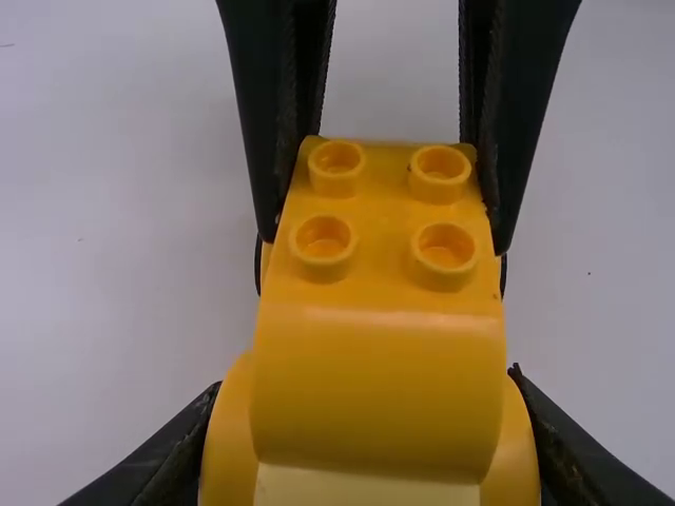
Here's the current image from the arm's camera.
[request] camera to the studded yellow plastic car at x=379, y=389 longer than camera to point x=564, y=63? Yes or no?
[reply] No.
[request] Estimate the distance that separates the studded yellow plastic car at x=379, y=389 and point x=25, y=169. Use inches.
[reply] ~6.7 in.
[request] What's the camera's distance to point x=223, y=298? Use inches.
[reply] ~4.8 in.
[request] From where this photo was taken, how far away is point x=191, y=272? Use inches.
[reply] ~5.0 in.
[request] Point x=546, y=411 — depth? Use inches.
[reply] ~2.8 in.
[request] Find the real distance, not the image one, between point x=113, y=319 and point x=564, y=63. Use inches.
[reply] ~9.0 in.
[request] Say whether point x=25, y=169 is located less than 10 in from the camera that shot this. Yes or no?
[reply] Yes.
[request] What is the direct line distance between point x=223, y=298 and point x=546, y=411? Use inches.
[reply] ~3.5 in.
